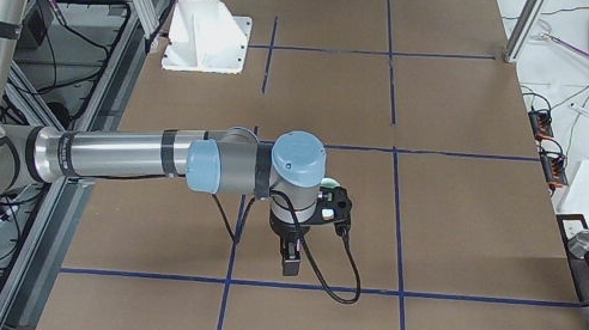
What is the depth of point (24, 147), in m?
0.699
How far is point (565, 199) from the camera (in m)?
1.257
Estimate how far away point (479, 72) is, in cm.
142.2
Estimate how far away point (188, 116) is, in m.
1.308
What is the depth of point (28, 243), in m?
1.856
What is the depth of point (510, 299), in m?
1.003
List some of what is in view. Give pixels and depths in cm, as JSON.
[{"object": "grabber reacher tool", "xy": [575, 48], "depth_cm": 164.2}, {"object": "silver metal cylinder", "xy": [582, 242], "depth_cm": 109.9}]
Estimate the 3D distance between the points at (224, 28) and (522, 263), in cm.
108.5
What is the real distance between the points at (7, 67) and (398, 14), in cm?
128.6
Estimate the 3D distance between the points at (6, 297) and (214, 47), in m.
1.290
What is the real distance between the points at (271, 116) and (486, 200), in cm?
64.0
